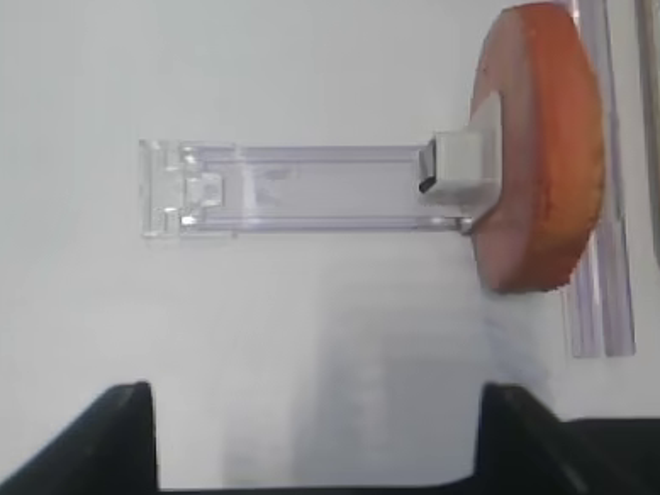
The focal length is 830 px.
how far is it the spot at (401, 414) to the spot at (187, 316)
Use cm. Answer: The segment joining the spot at (401, 414) and the spot at (187, 316) has a length of 8.9cm.
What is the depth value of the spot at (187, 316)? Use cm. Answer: Seen from the camera, the spot at (187, 316) lies at a depth of 31.7cm.
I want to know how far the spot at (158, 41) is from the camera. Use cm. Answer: The camera sees the spot at (158, 41) at a depth of 33.2cm.
